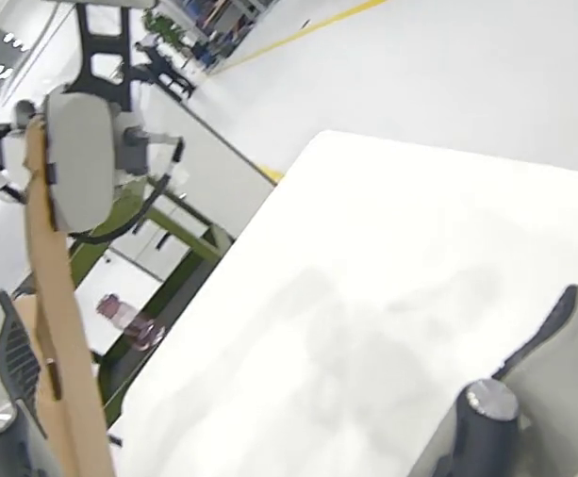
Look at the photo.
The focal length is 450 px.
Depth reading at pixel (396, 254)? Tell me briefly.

Seen from the camera, pixel (396, 254) lies at a depth of 434 mm.

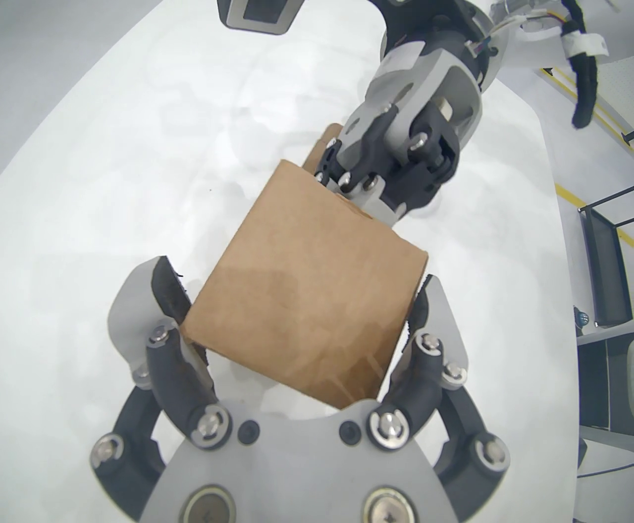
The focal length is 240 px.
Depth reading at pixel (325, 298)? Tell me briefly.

Seen from the camera, pixel (325, 298) lies at a depth of 98 mm.

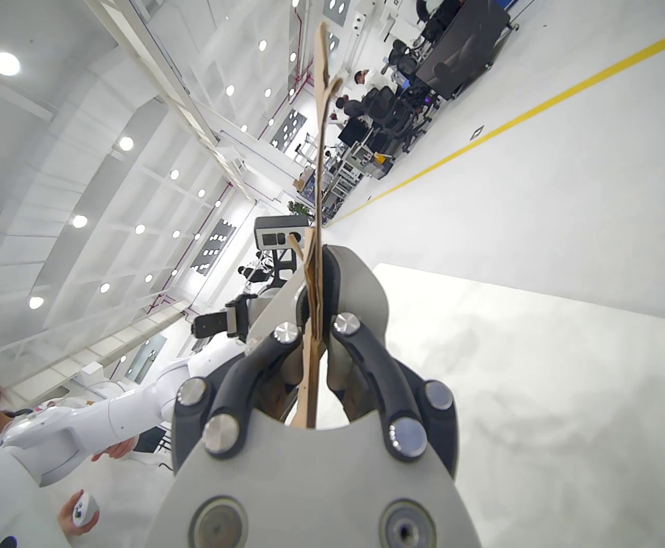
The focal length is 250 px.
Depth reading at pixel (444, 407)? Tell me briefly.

Seen from the camera, pixel (444, 407) lies at a depth of 62 mm.

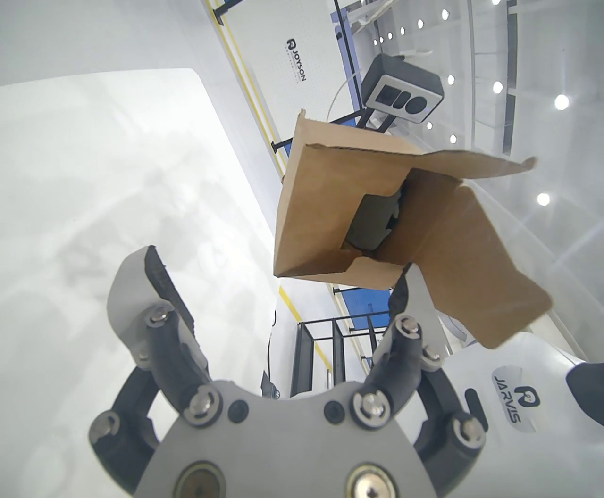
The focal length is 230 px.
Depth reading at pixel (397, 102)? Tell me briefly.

Seen from the camera, pixel (397, 102) lies at a depth of 197 mm.

